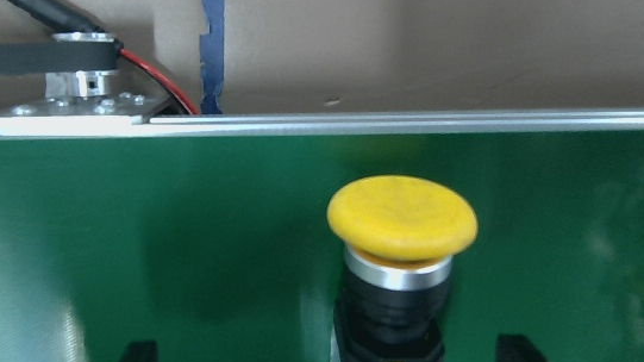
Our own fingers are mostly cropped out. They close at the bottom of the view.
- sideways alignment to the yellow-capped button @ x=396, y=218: Right by 0.8 inches
